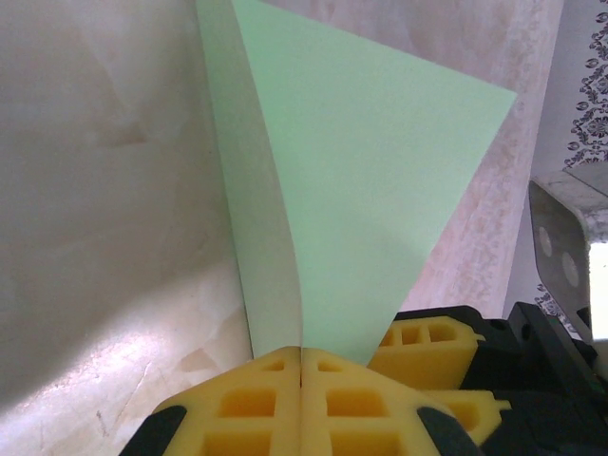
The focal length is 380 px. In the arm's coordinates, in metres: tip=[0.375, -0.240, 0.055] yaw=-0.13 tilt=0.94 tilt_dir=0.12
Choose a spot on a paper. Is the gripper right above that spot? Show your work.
Paper: at (387, 199)
Where the gripper would land: (203, 321)
Error right in the image ≈ 0.029 m
Error up in the image ≈ 0.040 m
Image right, in the arm's axes = (cos(yaw), sin(yaw)) = (cos(-0.13), sin(-0.13)) = (0.992, -0.130)
Image up, in the arm's axes = (-sin(yaw), cos(yaw)) = (0.130, 0.992)
Move = error right * image right + error up * image up = 0.029 * (0.992, -0.130) + 0.040 * (0.130, 0.992) = (0.034, 0.036) m
Goal = tip + move = (0.375, -0.240) + (0.034, 0.036) = (0.409, -0.204) m
Distance to move = sqrt(0.034^2 + 0.036^2) = 0.050 m
Lined up (within 0.02 m)? 0.050 >= 0.02, so no
